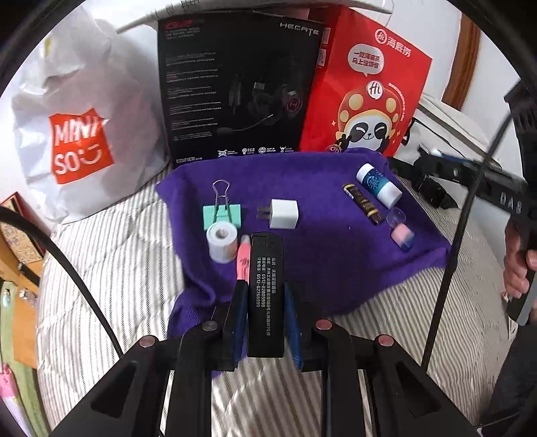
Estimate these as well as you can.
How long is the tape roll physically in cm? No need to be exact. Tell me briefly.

Probably 4 centimeters.

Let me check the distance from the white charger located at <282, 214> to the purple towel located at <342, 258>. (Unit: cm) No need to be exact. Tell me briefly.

Looks like 8 centimeters.

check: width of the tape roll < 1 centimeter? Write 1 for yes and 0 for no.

0

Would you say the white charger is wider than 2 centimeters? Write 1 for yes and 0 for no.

1

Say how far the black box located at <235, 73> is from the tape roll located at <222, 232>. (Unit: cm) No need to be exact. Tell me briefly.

Best guess: 20 centimeters.

